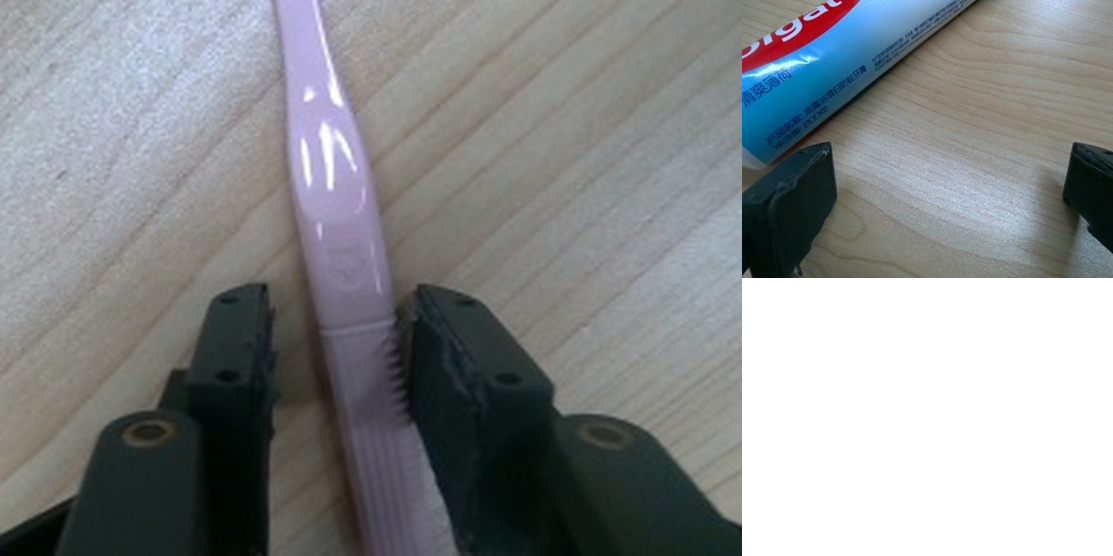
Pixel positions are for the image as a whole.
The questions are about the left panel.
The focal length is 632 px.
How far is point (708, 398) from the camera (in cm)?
11.7
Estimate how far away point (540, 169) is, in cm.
10.4
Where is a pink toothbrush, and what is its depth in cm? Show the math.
Position in the image: (346, 261)
Opposite edges: (324, 355), (392, 342)
Size in the image = √((392 - 324)² + (355 - 342)²) = 69 px
Physical size ≈ 1.1 cm
Depth = focal length × physical size / size in the image = 632 × 1.1 / 69 = 10.1 cm
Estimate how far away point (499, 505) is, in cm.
7.7
